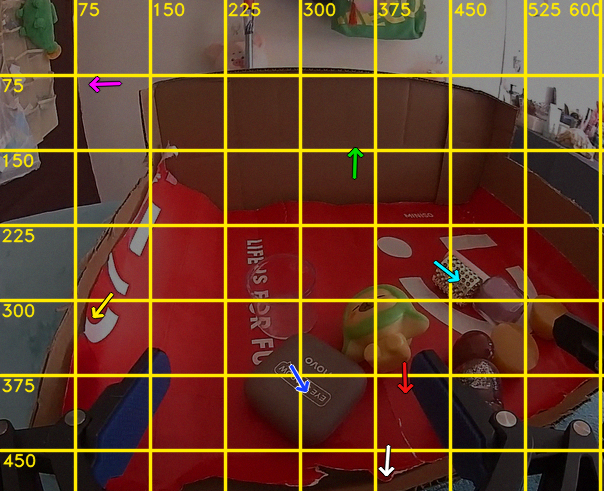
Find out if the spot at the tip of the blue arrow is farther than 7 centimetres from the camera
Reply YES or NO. YES
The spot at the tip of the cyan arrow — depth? approx. 19.5 centimetres
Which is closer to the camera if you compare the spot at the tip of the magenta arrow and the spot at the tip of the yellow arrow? the spot at the tip of the yellow arrow
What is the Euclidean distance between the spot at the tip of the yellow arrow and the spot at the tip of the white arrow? approx. 14.4 centimetres
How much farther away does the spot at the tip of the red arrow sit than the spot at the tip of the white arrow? approx. 5.2 centimetres
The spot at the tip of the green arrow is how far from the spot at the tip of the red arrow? approx. 22.2 centimetres
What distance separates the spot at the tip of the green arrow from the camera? approx. 28.8 centimetres
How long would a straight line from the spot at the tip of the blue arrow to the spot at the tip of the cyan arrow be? approx. 13.2 centimetres
